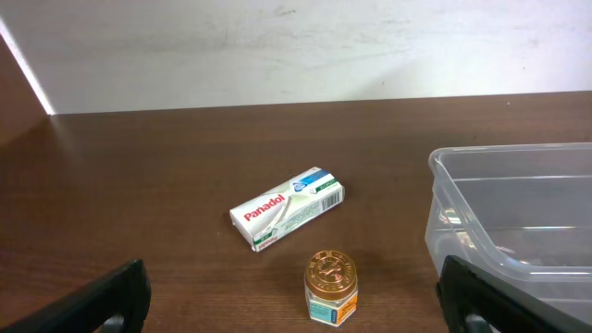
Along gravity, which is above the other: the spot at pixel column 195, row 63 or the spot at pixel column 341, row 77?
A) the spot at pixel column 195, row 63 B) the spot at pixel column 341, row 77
A
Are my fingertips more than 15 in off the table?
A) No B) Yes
A
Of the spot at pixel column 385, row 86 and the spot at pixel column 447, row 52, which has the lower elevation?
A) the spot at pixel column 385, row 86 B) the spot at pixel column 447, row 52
A
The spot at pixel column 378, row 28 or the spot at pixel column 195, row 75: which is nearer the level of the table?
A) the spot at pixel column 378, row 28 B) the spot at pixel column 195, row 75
B
